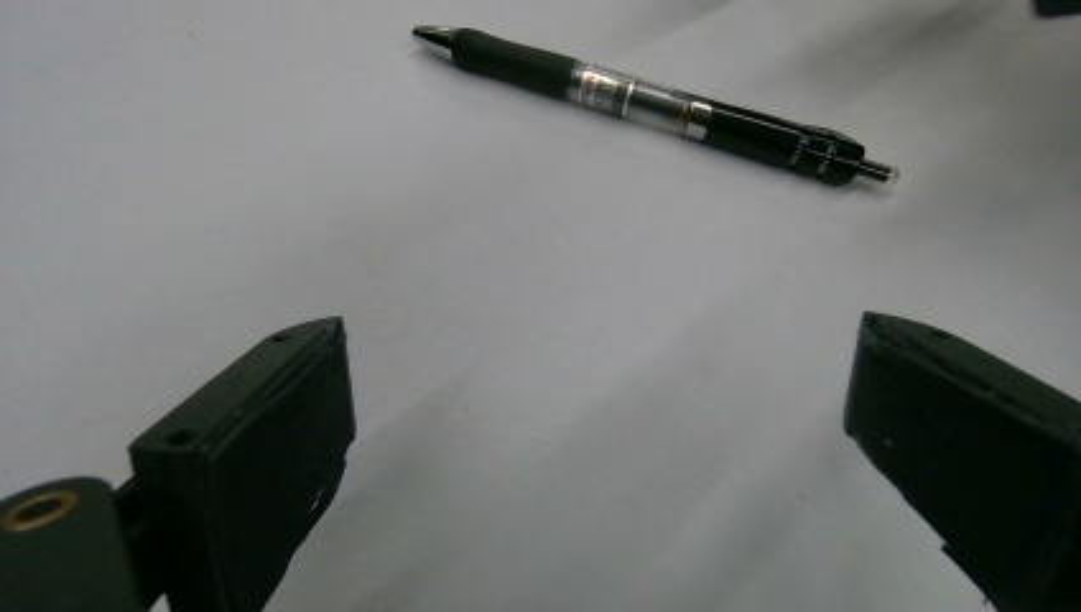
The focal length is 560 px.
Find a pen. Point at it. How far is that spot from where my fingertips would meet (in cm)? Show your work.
Where the fingertips would meet: at (588, 342), depth ≈ 11.4 cm
Pen: at (809, 149), depth ≈ 15.4 cm
Ahead = object depth - fingertip depth = 15.4 - 11.4 = 4.0 cm
Right of the fingertips ≈ 6.5 cm
Down from the fingertips ≈ -5.1 cm
Total distance = sqrt(ahead^2 + right^2 + down^2) = sqrt(4.0^2 + 6.5^2 + (-5.1)^2) = 9.2 cm
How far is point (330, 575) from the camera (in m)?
0.105
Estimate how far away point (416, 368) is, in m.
0.127
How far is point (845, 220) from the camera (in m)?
0.152
